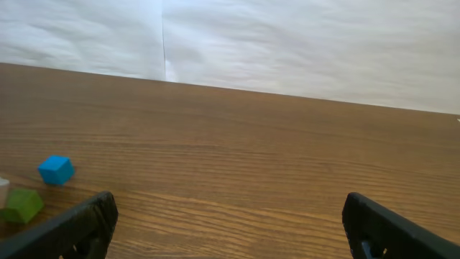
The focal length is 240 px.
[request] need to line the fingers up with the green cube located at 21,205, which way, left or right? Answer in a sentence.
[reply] From the hand's current position, the green cube located at 21,205 is to the left.
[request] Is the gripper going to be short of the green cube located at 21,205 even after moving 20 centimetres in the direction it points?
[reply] No
